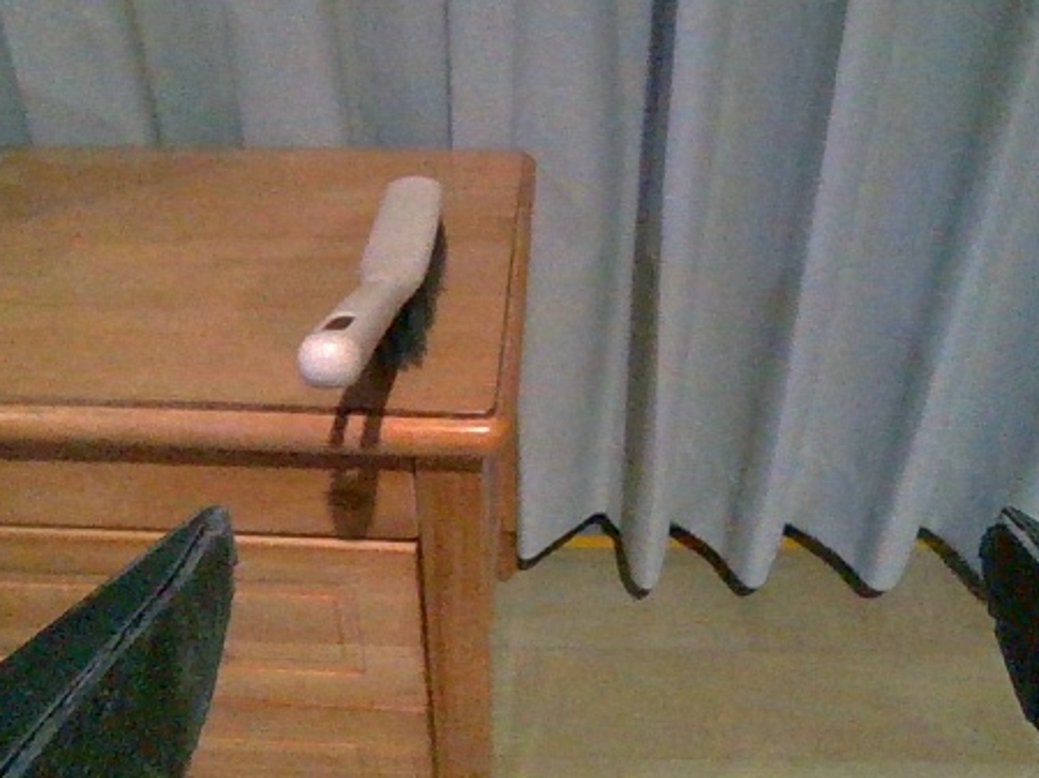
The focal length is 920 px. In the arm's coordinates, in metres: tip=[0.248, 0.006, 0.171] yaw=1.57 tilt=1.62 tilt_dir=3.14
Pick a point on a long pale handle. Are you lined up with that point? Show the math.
Long pale handle: pixel (333, 354)
Where the gripper would land if lowered vertically: below the picture
Offset right in the picture ≈ -0.088 m
Offset up in the picture ≈ 0.247 m
Picture right, in the arm's axes = (cos(yaw), sin(yaw)) = (cos(1.57), sin(1.57)) = (0.001, 1.000)
Picture up, in the arm's axes = (-sin(yaw), cos(yaw)) = (-1.000, 0.001)
Move = offset right × picture right + offset up × picture up = -0.088 × (0.001, 1.000) + 0.247 × (-1.000, 0.001) = (-0.247, -0.088) m
New position = tip + move = (0.248, 0.006) + (-0.247, -0.088) = (0.001, -0.082) m
Distance to move = √((-0.247)² + (-0.088)²) = 0.262 m
Lined up (within 0.02 m)? 0.262 ≥ 0.02, so no
